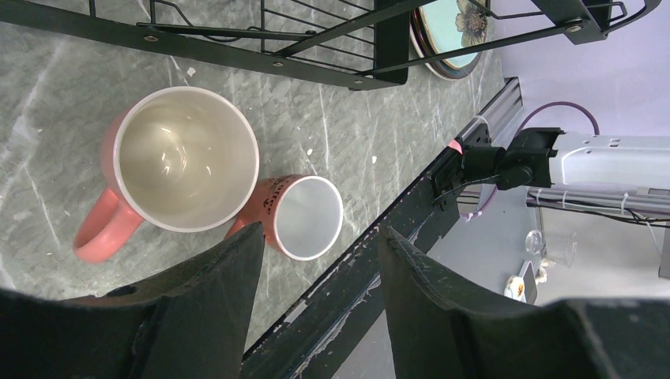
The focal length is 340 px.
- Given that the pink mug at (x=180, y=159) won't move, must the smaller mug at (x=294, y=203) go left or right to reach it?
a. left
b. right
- a. left
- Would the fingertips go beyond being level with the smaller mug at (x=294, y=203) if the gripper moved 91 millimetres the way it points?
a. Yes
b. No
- b. No
